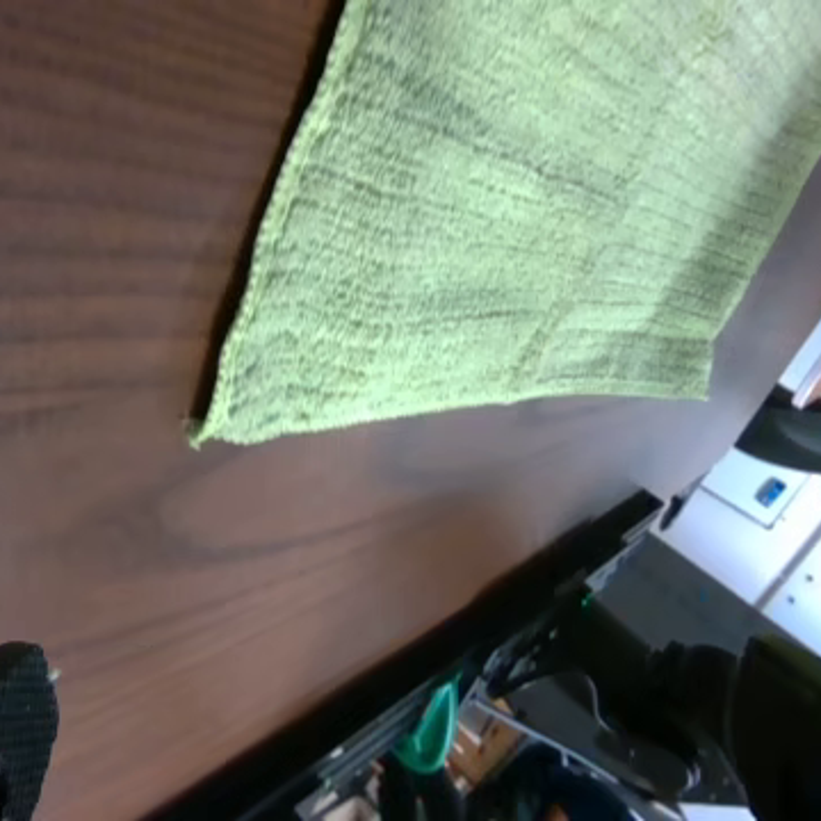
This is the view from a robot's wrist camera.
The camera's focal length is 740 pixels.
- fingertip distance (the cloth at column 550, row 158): 0.161 meters
